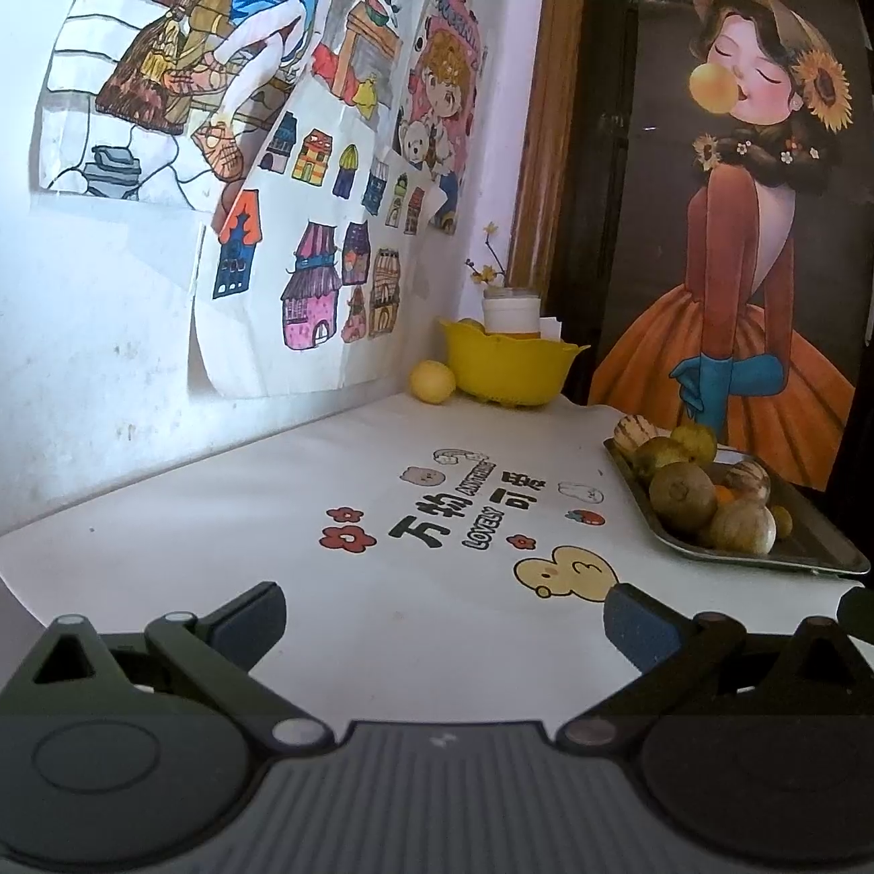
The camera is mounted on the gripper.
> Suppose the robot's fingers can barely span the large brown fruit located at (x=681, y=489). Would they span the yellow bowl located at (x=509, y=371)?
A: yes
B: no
B
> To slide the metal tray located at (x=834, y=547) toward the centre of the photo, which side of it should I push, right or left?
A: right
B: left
A
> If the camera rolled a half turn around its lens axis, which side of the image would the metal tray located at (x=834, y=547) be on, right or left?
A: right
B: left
B
